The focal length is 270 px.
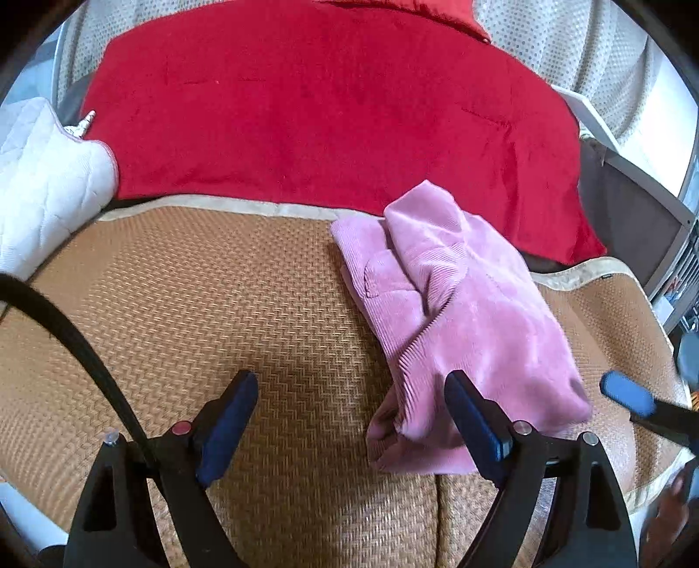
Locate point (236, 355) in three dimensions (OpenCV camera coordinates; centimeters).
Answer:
(-11.0, 5.7, 24.0)

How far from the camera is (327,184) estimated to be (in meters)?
0.455

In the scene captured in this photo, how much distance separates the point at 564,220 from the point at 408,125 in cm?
46.8

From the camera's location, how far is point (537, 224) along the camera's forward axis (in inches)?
20.00

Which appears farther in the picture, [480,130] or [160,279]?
[480,130]

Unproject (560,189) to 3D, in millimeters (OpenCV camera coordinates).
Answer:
(511, -260, 462)

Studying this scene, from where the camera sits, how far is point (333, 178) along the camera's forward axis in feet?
1.484

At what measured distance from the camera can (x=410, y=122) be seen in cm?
40.6

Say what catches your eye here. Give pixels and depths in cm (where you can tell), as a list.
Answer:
- woven mat (197, 306): 26.4 cm
- pink corduroy garment (463, 315)
- red blanket (328, 109): 39.2 cm

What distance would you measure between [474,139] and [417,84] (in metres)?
0.153

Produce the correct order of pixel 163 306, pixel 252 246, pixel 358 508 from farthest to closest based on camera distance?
pixel 252 246 > pixel 163 306 > pixel 358 508

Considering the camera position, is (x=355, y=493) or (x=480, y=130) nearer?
(x=355, y=493)

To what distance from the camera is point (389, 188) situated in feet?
1.528

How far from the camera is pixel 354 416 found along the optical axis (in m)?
0.224

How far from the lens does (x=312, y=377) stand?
0.245m

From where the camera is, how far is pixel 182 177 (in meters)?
0.406

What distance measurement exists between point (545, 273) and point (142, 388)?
0.811m

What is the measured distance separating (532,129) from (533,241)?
0.269 meters
